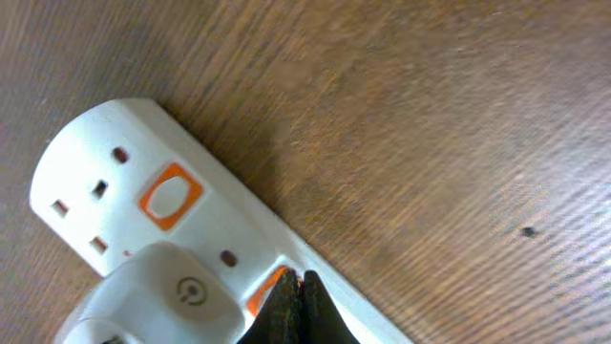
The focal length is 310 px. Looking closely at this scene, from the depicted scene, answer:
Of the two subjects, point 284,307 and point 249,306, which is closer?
point 284,307

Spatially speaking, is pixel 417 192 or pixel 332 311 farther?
pixel 417 192

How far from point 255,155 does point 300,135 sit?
0.021 metres

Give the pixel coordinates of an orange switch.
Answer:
(268, 288)

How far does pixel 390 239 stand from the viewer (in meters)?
0.121

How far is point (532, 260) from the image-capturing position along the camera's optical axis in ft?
0.360

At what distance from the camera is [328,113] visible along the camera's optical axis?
0.117 meters

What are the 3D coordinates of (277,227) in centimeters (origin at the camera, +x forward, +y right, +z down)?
(12.3, -1.0, 2.2)

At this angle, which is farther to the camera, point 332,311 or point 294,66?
point 294,66

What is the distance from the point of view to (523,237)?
109 millimetres

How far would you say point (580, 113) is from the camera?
97 millimetres

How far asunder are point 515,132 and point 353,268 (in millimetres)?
77

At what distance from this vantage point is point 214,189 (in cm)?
11.3

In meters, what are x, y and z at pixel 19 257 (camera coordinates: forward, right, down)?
(0.180, -0.166, 0.051)

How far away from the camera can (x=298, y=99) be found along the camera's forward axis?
0.389 feet

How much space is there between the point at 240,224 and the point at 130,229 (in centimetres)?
4.4

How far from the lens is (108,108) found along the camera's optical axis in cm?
11.4
